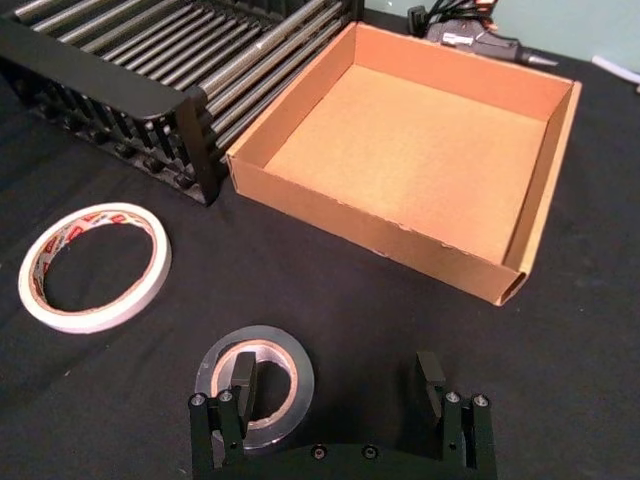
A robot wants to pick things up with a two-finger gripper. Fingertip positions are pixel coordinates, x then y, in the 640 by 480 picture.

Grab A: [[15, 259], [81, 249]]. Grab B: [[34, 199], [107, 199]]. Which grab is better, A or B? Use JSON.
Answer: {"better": "A", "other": "misses"}

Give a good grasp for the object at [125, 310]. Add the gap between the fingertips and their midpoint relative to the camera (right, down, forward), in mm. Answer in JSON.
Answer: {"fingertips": [[15, 325], [66, 290]], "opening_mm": 32, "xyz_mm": [-174, 38, 241]}

